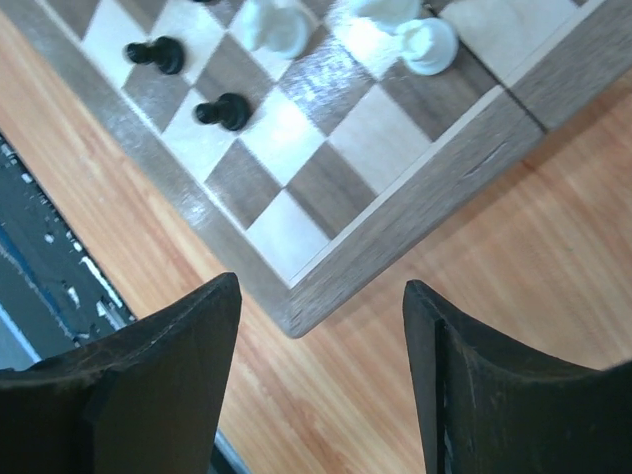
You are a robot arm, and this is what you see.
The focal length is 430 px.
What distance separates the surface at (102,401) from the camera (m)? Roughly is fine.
Approximately 0.06 m
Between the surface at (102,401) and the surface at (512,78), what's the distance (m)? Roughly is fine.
Approximately 0.14 m
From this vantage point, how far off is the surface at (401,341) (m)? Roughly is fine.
Approximately 0.21 m
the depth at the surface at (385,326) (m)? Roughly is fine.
Approximately 0.21 m
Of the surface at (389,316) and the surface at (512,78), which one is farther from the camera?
The surface at (389,316)
